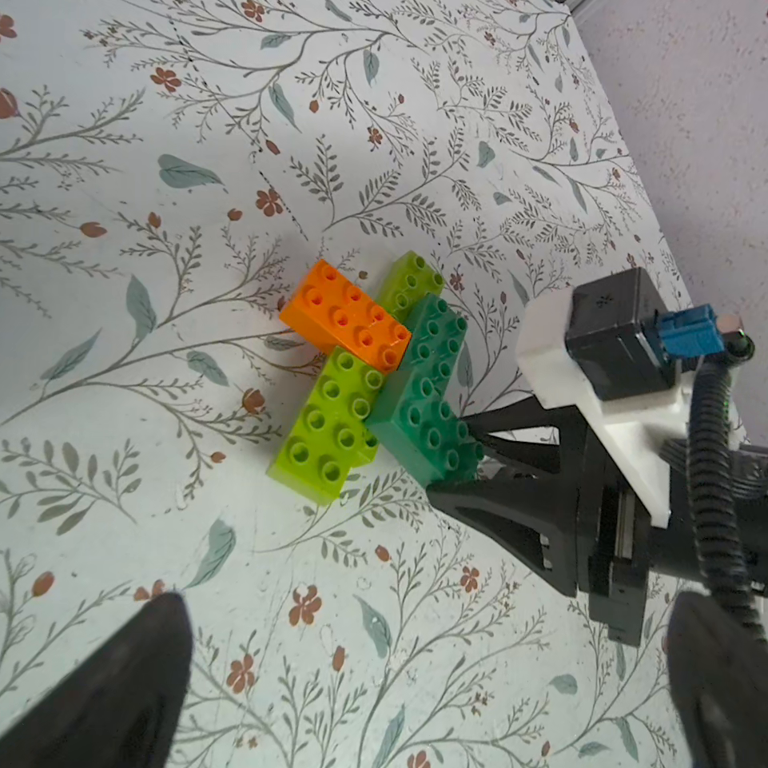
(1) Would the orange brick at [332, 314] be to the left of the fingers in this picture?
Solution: Yes.
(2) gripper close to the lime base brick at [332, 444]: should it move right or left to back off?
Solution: Right.
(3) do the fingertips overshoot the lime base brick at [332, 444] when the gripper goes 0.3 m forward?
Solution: Yes.
